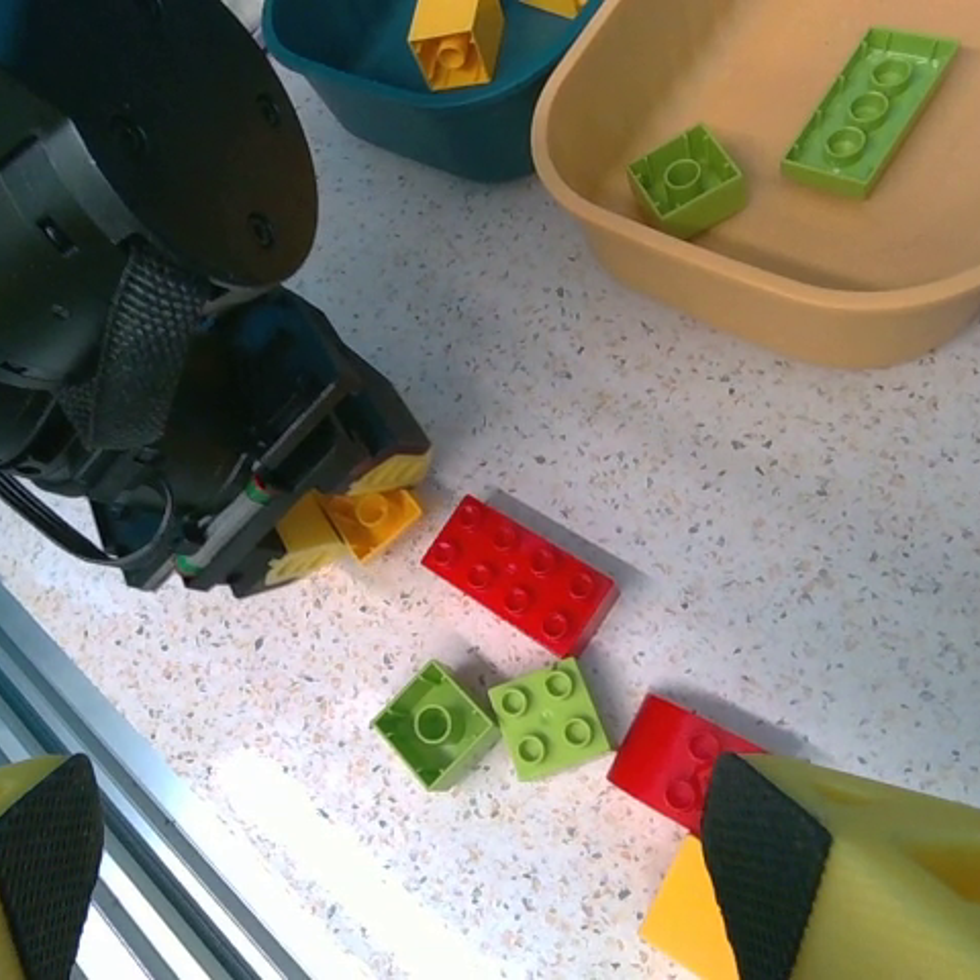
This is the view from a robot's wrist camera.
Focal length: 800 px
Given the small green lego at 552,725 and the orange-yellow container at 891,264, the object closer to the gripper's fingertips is the small green lego.
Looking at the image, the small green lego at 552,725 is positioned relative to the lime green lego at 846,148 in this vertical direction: down.
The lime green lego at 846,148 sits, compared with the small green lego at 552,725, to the right in the photo.
